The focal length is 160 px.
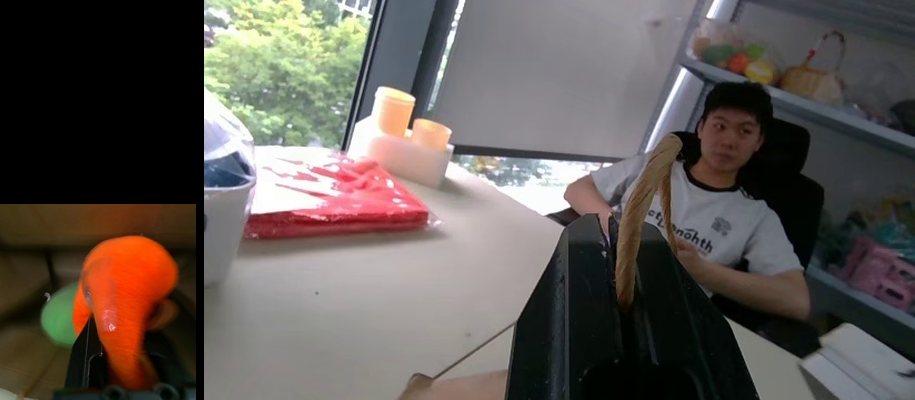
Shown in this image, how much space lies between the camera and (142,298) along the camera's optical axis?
0.063m

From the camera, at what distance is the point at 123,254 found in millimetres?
68

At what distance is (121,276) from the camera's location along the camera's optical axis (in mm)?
62

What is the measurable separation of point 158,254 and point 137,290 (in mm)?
23

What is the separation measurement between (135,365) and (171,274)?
0.046 m

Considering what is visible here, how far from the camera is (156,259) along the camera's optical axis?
70mm

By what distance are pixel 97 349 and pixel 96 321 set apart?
1.1 cm

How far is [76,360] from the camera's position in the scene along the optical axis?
6.1cm

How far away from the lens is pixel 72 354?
0.064 meters

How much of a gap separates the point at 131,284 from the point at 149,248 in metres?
0.022

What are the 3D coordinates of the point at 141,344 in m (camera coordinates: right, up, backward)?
(0.016, -0.016, -0.059)

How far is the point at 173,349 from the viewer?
60mm

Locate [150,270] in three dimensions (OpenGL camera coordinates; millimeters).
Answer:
(22, 13, -67)

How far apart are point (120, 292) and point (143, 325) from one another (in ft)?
0.051

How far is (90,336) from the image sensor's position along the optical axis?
0.066m

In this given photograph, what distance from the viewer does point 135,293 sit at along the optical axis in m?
0.061

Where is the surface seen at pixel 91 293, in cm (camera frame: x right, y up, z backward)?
(-0.3, 0.4, -6.7)
